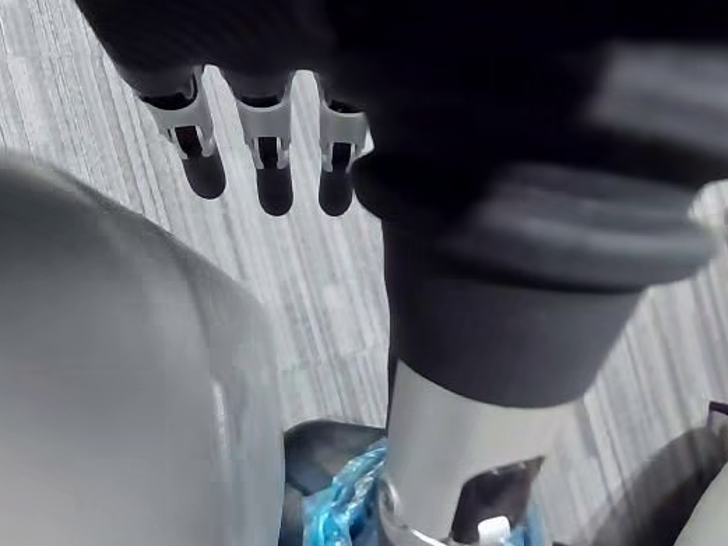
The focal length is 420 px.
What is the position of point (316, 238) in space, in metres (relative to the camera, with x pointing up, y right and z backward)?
(0.049, -0.068, -0.595)

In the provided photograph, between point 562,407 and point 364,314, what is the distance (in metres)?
0.54

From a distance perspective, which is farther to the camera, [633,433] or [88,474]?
[633,433]

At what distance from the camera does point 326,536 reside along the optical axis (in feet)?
1.04

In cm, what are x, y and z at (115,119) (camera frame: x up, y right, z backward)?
(18.0, -29.2, -48.8)

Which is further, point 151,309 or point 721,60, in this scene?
point 151,309

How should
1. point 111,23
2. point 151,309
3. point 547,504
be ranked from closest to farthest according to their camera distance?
point 111,23 < point 151,309 < point 547,504

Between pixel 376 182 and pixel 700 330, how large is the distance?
126.4 centimetres

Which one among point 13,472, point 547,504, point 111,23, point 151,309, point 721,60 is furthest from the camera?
point 547,504

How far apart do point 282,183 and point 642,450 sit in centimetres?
102.0

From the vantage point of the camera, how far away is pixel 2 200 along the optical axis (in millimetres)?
136

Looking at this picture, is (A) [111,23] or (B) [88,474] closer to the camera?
(A) [111,23]

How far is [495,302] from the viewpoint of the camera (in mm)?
64

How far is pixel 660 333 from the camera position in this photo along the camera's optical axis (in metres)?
0.95

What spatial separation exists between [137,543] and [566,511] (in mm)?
834

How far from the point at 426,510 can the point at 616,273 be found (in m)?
0.08

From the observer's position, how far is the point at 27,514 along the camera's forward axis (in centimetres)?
11.4

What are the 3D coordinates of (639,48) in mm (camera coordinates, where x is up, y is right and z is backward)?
(22, 27, -43)

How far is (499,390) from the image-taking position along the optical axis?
0.07 meters

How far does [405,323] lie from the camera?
0.08 meters

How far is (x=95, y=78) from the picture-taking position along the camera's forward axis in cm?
48.3

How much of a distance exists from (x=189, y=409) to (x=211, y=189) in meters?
0.09

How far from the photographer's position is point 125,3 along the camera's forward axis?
61mm
